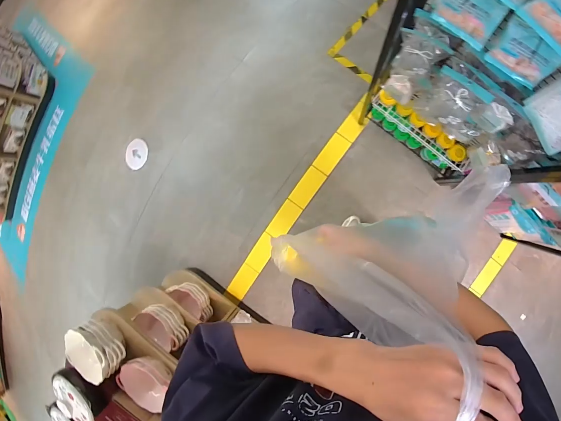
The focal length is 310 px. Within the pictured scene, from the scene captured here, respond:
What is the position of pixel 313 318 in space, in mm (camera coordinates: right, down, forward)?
(48, 174, 472)

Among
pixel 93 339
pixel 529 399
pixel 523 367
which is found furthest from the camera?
pixel 93 339

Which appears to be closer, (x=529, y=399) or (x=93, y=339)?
(x=529, y=399)

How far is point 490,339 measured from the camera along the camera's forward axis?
0.297m

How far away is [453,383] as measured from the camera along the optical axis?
14.8 centimetres

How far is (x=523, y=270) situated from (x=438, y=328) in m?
1.752

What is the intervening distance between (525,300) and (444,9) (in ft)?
5.868

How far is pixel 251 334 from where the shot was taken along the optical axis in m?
0.321

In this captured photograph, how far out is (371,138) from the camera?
1466 millimetres

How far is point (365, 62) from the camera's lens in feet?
4.752

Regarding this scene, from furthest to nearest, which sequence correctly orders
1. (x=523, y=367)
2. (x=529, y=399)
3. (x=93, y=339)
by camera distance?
1. (x=93, y=339)
2. (x=523, y=367)
3. (x=529, y=399)

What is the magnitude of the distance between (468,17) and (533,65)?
160 millimetres

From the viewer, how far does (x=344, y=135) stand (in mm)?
1508

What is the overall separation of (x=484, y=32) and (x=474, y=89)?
0.138 metres

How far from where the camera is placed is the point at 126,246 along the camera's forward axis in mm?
1864

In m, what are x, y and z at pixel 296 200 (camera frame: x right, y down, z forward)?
(0.080, -0.051, 1.553)

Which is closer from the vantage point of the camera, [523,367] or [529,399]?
[529,399]

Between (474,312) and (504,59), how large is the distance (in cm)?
48.2

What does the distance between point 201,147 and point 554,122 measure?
1.605 meters

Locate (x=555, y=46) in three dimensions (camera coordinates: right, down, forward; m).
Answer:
(0.402, -0.261, 0.273)

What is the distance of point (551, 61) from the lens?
0.335 meters

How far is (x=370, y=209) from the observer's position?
151.0 cm
